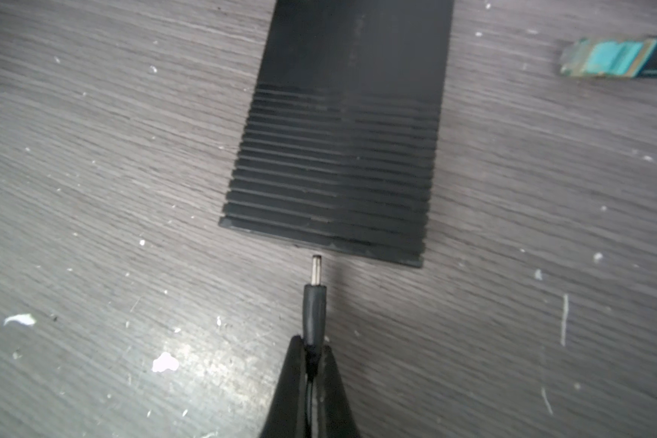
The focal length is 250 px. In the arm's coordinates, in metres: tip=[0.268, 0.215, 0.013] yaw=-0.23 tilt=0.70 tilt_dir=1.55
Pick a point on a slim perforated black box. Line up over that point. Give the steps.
Slim perforated black box: pixel (333, 174)
Spot straight below the gripper: (321, 354)
Offset right in the picture: about 0.006 m
Offset up in the picture: about 0.067 m
Picture right, in the arm's axes = (cos(yaw), sin(yaw)) = (cos(-0.23), sin(-0.23)) = (0.974, -0.228)
Picture up, in the arm's axes = (-sin(yaw), cos(yaw)) = (0.228, 0.974)
Move = offset right * picture right + offset up * picture up = 0.006 * (0.974, -0.228) + 0.067 * (0.228, 0.974) = (0.021, 0.064) m
New position = tip + move = (0.268, 0.215) + (0.021, 0.064) = (0.289, 0.279) m
Distance to move = sqrt(0.021^2 + 0.064^2) = 0.067 m
Lined up before moving (within 0.02 m)? 0.067 >= 0.02, so no
